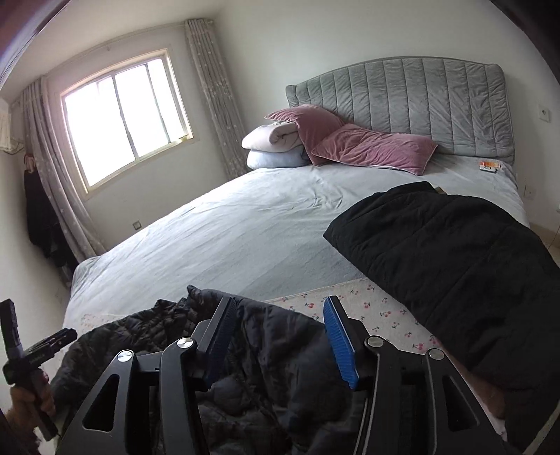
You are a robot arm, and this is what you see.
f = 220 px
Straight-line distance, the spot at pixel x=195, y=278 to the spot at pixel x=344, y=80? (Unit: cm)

Approx. 164.6 cm

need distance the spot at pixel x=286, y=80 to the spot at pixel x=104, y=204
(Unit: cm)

Approx. 221.1 cm

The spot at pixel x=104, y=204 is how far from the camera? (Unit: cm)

Approx. 165.8 cm

